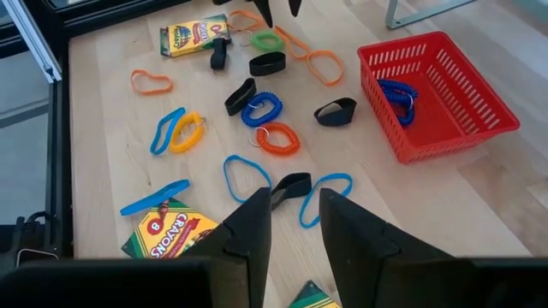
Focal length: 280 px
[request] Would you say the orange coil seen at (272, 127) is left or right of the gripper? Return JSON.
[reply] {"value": "left"}
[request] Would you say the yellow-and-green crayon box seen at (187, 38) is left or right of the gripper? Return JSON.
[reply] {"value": "left"}
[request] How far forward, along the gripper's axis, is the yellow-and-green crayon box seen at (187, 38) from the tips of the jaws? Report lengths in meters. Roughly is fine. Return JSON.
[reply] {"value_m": 0.39}
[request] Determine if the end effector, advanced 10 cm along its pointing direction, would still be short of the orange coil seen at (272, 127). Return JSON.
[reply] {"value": true}
